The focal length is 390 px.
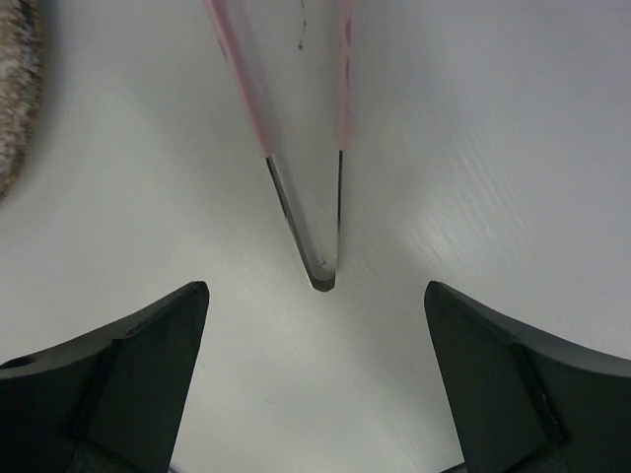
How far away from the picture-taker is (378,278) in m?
0.237

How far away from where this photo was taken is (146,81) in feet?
0.686

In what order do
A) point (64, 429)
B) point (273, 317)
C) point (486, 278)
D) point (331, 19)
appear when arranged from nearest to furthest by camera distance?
point (64, 429), point (331, 19), point (486, 278), point (273, 317)

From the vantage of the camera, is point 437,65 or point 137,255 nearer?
point 437,65

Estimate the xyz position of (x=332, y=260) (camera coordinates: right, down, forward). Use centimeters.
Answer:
(0.8, 1.2, 23.5)

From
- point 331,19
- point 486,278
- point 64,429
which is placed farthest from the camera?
point 486,278

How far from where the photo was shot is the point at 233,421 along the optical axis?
0.930 feet

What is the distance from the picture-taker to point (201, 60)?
0.203m

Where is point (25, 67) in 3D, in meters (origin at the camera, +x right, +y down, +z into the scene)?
(-0.152, -0.090, 0.198)

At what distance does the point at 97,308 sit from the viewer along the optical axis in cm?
26.0

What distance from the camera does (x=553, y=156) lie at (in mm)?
206

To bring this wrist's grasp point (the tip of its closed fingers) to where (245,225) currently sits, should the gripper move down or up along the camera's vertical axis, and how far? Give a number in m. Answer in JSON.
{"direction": "up", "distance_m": 0.029}

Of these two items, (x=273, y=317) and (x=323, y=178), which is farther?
(x=273, y=317)

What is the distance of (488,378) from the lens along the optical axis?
96mm

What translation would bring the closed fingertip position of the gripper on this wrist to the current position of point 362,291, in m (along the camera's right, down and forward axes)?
(0.028, 0.012, 0.091)

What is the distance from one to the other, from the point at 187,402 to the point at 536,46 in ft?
1.018

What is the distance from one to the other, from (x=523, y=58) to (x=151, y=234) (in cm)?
22.9

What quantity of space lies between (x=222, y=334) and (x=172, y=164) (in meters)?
0.115

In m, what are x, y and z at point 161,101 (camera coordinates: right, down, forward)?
(-0.087, -0.077, 0.212)

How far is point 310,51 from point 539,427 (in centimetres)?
18.9

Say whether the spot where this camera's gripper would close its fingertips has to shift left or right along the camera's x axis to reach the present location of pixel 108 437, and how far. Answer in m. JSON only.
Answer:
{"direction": "left", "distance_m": 0.043}

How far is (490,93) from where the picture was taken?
198mm

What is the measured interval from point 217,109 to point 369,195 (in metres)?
0.097

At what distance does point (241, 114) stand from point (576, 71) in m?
0.174

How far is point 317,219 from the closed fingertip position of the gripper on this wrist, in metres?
0.085

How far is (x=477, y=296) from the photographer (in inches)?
9.31

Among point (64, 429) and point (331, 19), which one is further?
point (331, 19)
